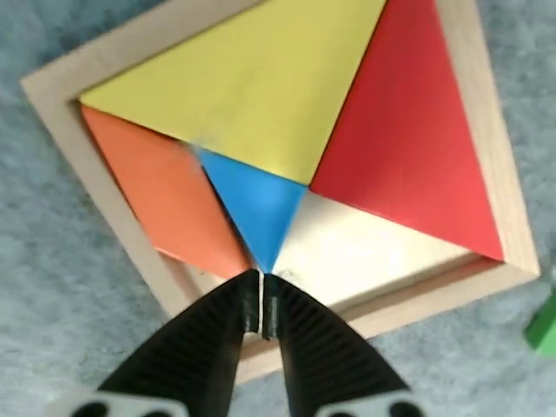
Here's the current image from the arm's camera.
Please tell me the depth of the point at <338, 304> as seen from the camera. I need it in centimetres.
Roughly 14.0 cm
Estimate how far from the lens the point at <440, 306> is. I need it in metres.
Roughly 0.133 m
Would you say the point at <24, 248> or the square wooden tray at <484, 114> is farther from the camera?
The point at <24, 248>
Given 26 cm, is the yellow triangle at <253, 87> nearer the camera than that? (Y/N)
Y
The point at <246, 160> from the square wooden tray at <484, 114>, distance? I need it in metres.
Roughly 0.069 m
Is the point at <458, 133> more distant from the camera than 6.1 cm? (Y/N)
Y
